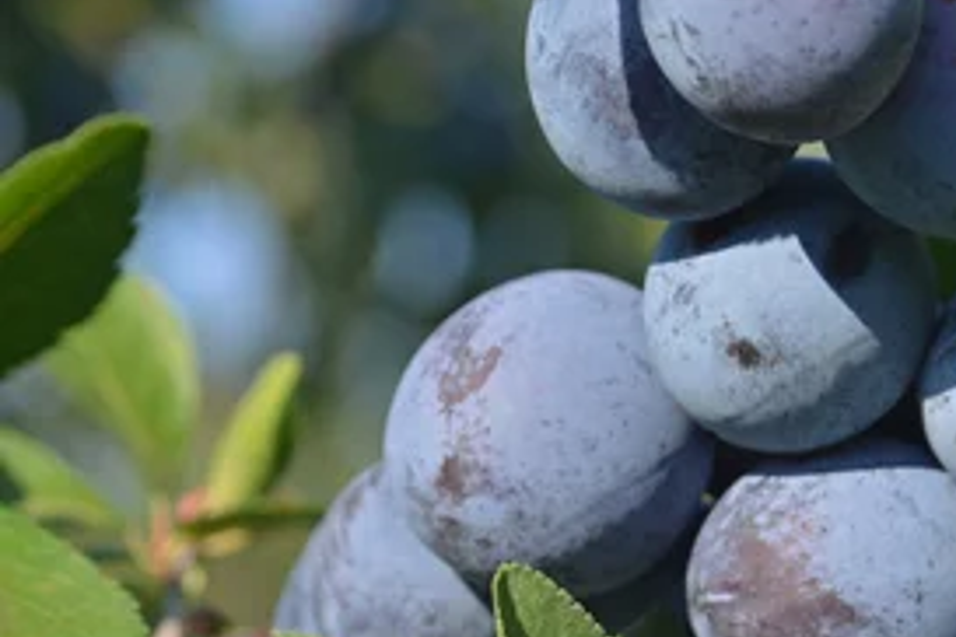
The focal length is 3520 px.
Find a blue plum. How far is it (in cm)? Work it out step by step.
Location: (544, 435)
Edges: (449, 320), (649, 565)
Apparent size = √((649 − 449)² + (565 − 320)²) = 316 px
True size ≈ 3.5 cm
Distance from the camera = focal length × true size ÷ apparent size = 3520 × 3.5 ÷ 316 = 39.0 cm
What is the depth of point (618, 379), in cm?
38.7
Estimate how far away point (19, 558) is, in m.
0.403
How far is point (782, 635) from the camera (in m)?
0.377
